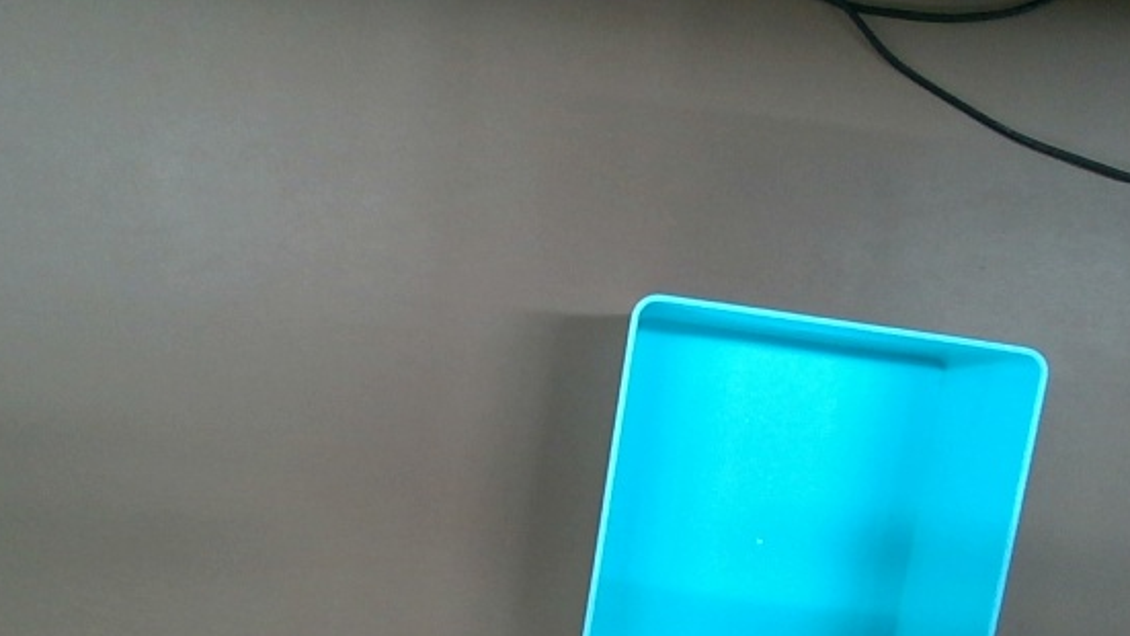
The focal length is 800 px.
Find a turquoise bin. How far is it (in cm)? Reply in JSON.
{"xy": [819, 474], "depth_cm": 54.7}
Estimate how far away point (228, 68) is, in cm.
53.9
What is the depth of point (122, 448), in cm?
56.5
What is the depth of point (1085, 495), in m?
0.543
